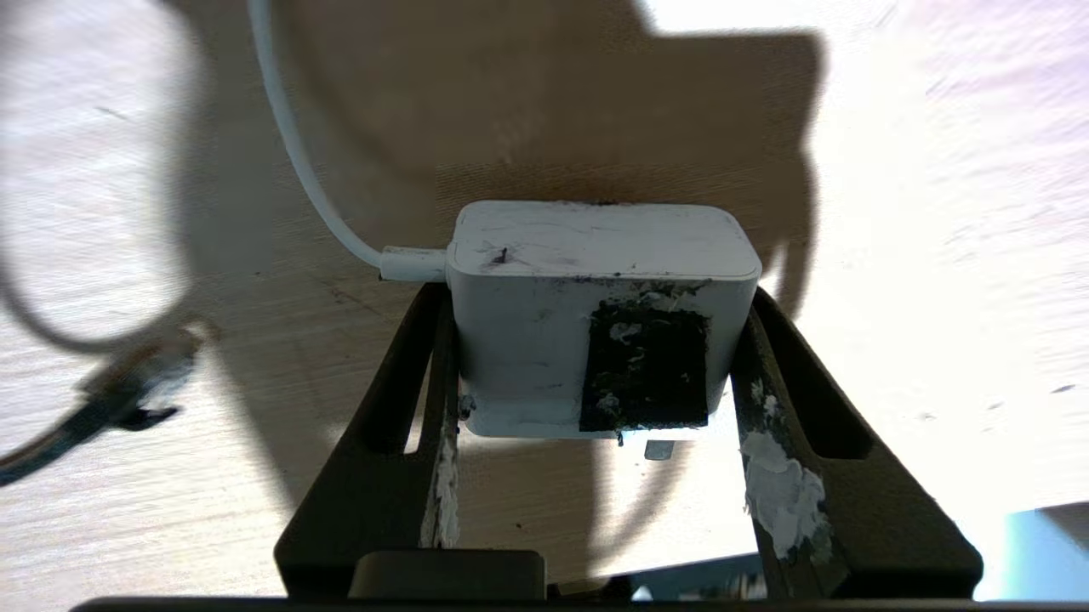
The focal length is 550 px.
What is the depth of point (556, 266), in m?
0.10
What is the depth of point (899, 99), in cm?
12.5
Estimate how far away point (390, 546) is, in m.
0.07
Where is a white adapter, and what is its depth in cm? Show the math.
Position in the image: (602, 290)
Endpoints: (455, 318), (743, 323)
Size in pixels = sqrt((743 - 455)^2 + (323 - 318)^2) = 288 px
Real size ≈ 5.4 cm
Depth = focal length * real size / size in pixels = 550 * 5.4 / 288 = 10.3 cm
